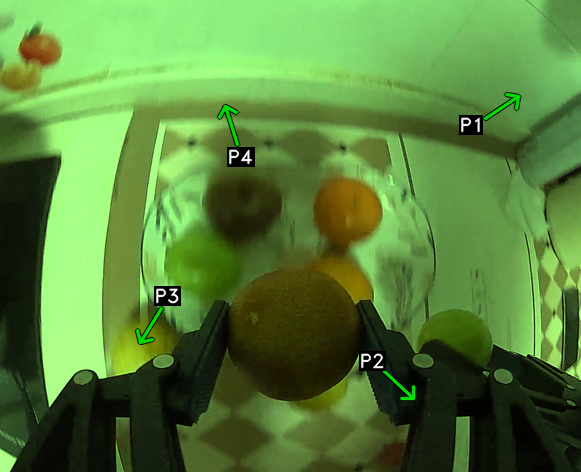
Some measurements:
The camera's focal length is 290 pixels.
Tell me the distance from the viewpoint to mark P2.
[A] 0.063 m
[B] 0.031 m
A
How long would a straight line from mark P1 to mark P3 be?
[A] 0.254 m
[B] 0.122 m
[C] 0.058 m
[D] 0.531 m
D
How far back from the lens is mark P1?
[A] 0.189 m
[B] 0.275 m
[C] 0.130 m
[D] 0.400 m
B
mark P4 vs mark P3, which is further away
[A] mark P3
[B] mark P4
B
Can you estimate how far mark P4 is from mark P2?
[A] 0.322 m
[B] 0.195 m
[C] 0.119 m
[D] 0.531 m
A
